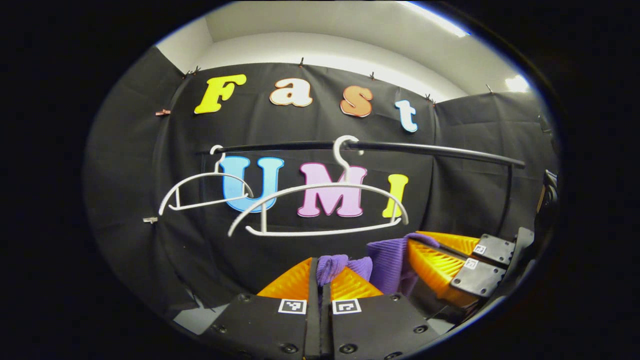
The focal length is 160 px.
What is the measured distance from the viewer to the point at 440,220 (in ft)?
2.81

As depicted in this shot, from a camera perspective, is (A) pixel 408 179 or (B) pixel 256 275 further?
(A) pixel 408 179

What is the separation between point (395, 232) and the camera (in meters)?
0.89

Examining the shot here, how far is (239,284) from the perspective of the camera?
0.71m

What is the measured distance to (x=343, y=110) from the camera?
2.699 feet

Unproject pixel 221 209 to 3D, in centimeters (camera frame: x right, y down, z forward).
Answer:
(-51.2, 16.3, 70.8)

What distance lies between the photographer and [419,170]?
90.5 centimetres

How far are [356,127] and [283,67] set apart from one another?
659 millimetres

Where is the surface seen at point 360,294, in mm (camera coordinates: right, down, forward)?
(24, 78, 73)

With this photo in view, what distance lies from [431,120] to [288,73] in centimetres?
109.5

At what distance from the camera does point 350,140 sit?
0.867 feet

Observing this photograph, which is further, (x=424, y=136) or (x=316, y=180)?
(x=424, y=136)

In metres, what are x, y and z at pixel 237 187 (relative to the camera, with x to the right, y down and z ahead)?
(-0.414, 0.029, 0.722)

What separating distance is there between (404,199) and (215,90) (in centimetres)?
139.4

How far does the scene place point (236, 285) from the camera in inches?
27.83

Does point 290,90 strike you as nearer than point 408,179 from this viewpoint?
Yes

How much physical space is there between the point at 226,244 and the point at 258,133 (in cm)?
69.8

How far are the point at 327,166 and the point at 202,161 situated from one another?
0.58m

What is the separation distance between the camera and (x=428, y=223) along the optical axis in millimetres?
913

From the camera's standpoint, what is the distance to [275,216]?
0.76 metres

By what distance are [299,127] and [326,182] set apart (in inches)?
13.73
